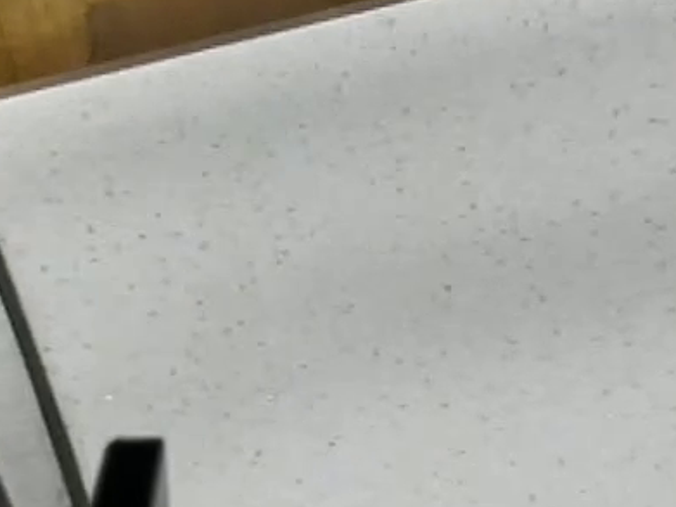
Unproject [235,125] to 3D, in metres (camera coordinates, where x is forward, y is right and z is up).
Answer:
(0.488, -0.040, 0.049)

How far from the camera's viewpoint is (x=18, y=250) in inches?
19.04

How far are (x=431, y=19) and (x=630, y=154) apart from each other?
0.101m

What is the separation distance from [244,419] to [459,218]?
120 millimetres

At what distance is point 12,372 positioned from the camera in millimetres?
491

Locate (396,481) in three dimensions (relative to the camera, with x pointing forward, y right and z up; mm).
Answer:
(541, 25, -99)

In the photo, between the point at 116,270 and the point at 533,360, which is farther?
the point at 533,360

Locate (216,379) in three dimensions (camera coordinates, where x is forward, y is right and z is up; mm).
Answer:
(513, -50, -52)

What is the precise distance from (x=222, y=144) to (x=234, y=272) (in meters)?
0.052

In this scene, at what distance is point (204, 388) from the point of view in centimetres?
51.2

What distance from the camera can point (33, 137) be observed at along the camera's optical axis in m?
0.474

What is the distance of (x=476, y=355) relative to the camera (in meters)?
0.532

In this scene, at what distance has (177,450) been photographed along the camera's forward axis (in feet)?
1.697

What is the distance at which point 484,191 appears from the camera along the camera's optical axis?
51.5cm

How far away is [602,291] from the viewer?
21.11 inches

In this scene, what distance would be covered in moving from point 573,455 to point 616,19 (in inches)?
7.31

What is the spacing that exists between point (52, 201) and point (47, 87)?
0.043 metres

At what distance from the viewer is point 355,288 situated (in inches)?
20.25

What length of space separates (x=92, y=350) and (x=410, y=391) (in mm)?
134
